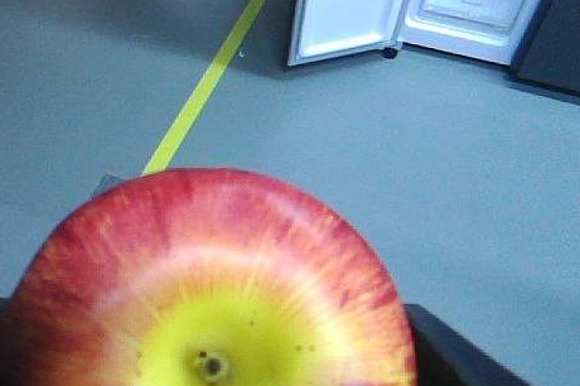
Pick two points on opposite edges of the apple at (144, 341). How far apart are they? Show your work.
Actual span ≈ 6.8 cm
Edges: (0, 341), (411, 341)
Apparent span = 411 - 0 = 411 px
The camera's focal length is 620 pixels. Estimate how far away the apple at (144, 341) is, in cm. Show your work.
Distance from the camera = focal length × actual span / apparent span = 620 × 6.8 / 411 = 10.3 cm
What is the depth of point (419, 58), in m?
2.054
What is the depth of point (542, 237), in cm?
158.6
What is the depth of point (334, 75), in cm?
200.4
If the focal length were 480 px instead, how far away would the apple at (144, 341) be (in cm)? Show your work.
Distance from the camera = focal length × actual span / apparent span = 480 × 6.8 / 411 = 7.9 cm
